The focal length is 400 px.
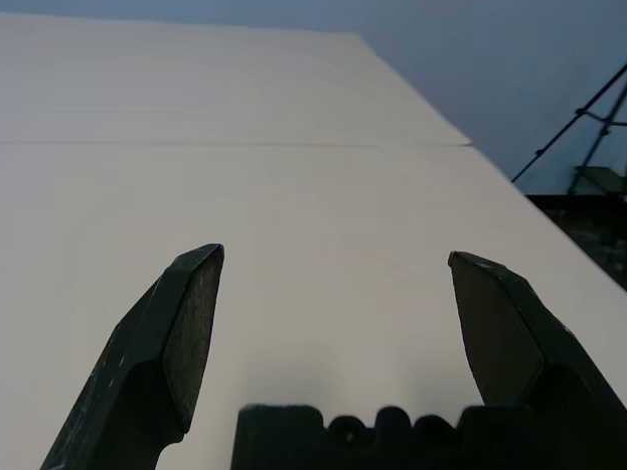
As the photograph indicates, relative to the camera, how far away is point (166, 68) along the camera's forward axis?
1.889 feet

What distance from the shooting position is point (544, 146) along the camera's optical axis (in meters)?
1.52

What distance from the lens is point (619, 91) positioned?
1.43 m

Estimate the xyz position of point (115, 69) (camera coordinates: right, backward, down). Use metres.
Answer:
(-0.286, -0.560, -0.238)

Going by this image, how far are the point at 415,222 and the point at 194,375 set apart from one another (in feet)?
0.83

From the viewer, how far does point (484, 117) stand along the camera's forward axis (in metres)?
1.38

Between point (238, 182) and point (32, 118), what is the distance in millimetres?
261

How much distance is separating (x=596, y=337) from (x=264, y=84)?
0.48 meters

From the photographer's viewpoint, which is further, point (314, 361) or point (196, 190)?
point (196, 190)

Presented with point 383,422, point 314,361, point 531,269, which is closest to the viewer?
point 383,422

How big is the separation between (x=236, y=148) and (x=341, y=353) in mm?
254

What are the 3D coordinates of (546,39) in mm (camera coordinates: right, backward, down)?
(740, -1254, -620)

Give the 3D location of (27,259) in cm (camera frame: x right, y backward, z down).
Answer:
(-18.4, -25.0, 1.6)

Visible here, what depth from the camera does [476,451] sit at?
5.7 centimetres

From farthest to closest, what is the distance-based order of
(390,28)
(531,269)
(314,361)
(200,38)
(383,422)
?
(390,28) > (200,38) > (531,269) > (314,361) > (383,422)

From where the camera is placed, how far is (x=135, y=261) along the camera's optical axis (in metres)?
0.26

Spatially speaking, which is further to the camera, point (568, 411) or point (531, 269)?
point (531, 269)

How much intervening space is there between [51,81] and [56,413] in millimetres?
494

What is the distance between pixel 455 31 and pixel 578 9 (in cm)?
40.7

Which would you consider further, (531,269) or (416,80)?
(416,80)

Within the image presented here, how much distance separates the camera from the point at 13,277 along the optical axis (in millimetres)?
237

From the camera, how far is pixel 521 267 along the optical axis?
0.29 meters

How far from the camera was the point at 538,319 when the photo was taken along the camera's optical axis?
3.29 inches
